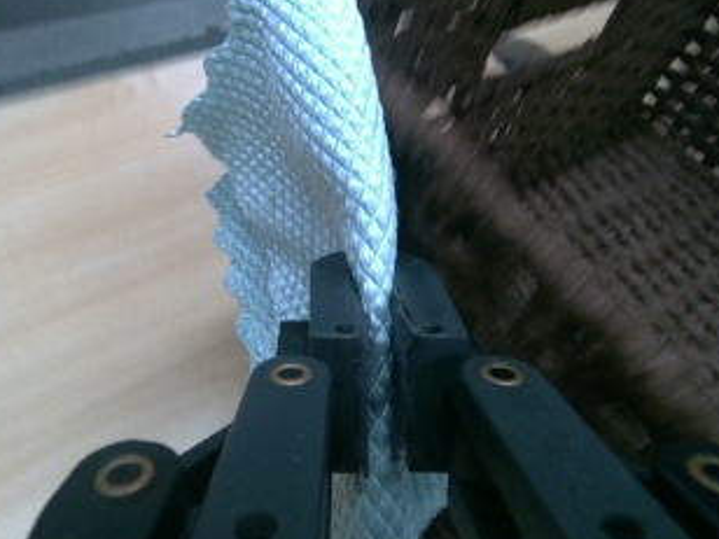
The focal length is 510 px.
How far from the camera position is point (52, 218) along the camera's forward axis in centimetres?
21.3

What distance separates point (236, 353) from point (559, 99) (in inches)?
7.40

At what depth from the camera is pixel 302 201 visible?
129 mm

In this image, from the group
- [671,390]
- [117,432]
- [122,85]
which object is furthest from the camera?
[122,85]

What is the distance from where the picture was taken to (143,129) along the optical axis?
0.835 feet

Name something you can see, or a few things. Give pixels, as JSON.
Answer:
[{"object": "cloth", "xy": [299, 162]}]

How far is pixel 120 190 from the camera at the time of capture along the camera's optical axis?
0.228m

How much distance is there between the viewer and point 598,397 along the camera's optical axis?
0.070 metres

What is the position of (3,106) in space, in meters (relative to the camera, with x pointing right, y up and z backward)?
(-0.185, 0.085, -0.246)

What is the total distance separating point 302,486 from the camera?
5.2cm

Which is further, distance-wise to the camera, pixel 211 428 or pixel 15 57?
pixel 15 57

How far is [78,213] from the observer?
0.216 m

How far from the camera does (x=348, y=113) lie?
9.5 centimetres

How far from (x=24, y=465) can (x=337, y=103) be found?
6.07 inches

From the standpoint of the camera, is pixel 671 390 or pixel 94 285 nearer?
pixel 671 390

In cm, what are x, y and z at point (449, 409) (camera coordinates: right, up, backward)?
(1.4, -2.1, -7.9)

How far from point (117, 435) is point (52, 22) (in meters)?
1.474
